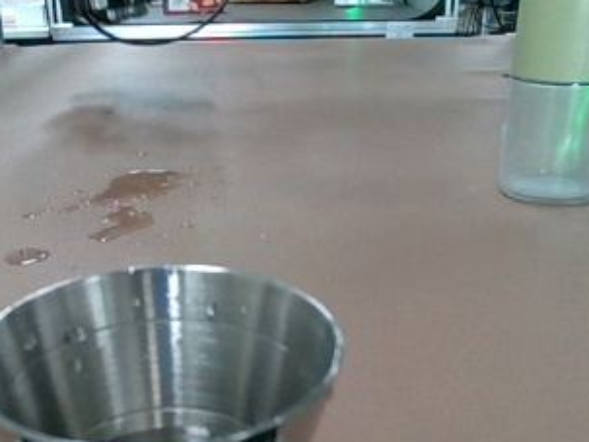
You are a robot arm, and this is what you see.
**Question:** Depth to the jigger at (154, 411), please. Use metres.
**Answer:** It's 0.110 m away.

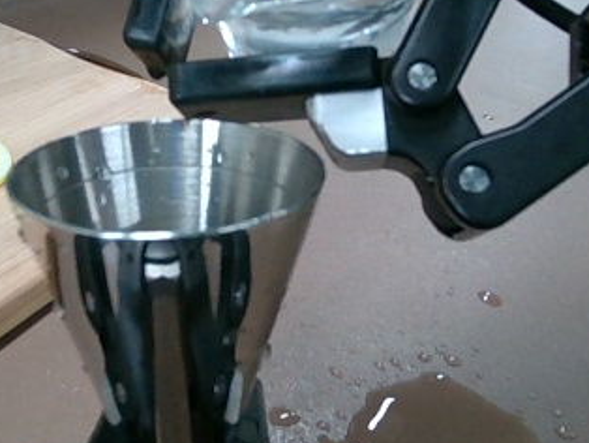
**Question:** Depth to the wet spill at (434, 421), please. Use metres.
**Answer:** It's 0.272 m away.

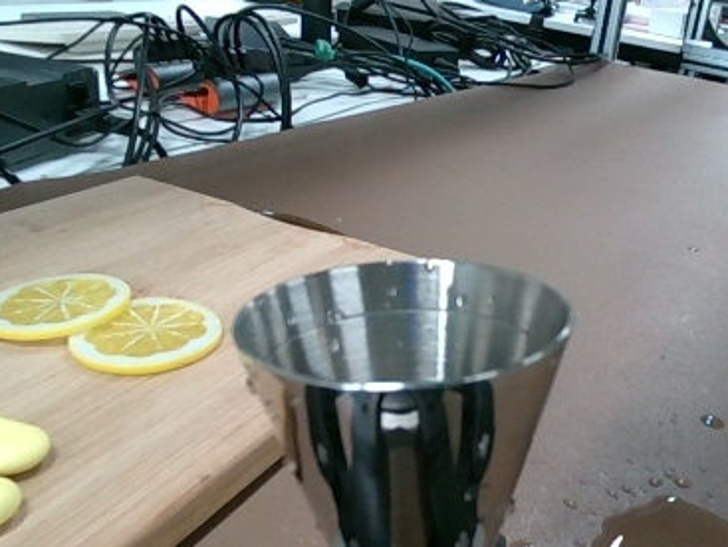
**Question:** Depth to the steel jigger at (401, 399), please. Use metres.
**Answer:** It's 0.086 m away.

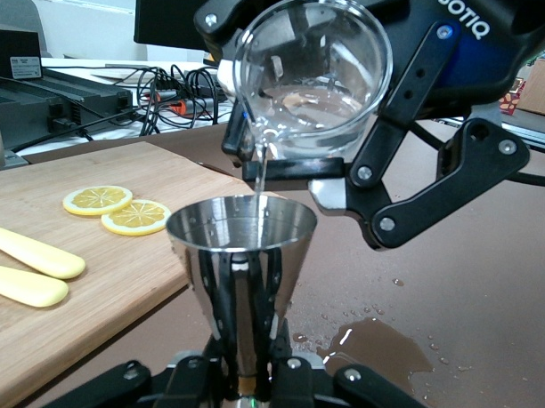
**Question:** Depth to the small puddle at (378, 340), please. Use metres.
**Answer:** It's 0.258 m away.

